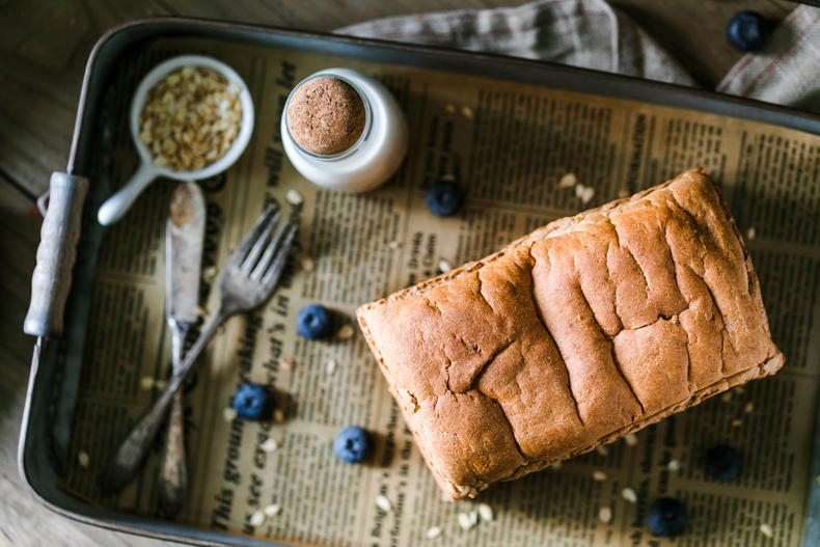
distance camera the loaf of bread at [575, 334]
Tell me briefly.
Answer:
Measured from the camera, the loaf of bread at [575, 334] is 42.1 cm away.
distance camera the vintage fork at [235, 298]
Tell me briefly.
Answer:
Measured from the camera, the vintage fork at [235, 298] is 49.0 cm away.
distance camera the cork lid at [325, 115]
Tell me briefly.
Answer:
Measured from the camera, the cork lid at [325, 115] is 42.7 cm away.
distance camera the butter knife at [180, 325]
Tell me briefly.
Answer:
Measured from the camera, the butter knife at [180, 325] is 49.1 cm away.
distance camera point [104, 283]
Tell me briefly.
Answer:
Measured from the camera, point [104, 283] is 49.5 cm away.
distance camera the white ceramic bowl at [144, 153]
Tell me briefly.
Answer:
Measured from the camera, the white ceramic bowl at [144, 153] is 48.6 cm away.
